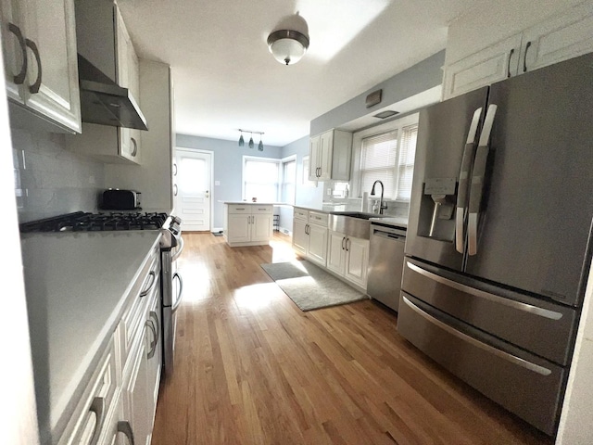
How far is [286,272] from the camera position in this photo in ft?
11.1

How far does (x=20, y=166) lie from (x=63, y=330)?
1.18 metres

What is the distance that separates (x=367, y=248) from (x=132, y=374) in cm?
225

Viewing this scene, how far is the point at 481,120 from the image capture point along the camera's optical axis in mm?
1336

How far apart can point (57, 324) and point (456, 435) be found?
1.65m

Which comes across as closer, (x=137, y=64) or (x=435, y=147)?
(x=435, y=147)

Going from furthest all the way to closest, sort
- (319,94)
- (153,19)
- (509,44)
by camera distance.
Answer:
(319,94) → (153,19) → (509,44)

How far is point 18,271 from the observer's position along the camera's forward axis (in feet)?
0.76

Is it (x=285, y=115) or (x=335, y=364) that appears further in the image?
(x=285, y=115)

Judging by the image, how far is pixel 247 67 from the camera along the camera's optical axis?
2539mm

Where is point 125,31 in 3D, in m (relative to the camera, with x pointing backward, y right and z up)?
(-1.95, -1.35, 1.51)

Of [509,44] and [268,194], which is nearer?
[509,44]

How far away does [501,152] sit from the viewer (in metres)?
1.26

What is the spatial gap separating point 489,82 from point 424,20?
2.18 ft

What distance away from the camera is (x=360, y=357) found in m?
1.71

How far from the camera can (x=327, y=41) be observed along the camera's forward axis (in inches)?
80.4

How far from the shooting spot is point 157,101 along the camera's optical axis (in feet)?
8.16

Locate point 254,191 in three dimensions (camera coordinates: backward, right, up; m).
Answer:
(-6.75, -1.15, 0.85)

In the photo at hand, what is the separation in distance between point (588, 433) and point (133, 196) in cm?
298

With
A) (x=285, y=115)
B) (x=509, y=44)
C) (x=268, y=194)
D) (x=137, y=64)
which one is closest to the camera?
(x=509, y=44)

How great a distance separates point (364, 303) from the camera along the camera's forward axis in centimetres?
254

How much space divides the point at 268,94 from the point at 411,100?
69.2 inches

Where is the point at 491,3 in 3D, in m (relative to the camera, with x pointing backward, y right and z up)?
(-1.53, 1.21, 1.36)
